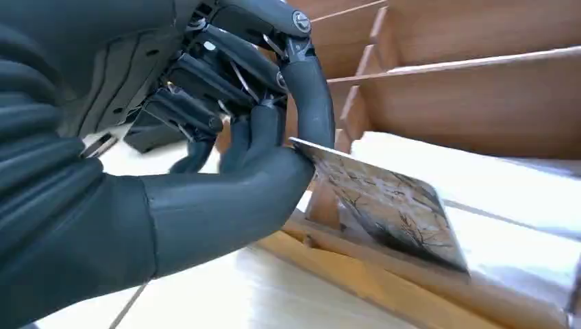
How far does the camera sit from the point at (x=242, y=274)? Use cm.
About 21.8 cm.

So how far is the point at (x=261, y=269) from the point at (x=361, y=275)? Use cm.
About 7.3 cm.

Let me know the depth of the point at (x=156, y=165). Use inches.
About 17.2 in.

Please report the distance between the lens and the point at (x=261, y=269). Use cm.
About 21.5 cm.

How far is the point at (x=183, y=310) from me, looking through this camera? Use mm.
About 216 mm.

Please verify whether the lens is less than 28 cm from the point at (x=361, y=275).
Yes.

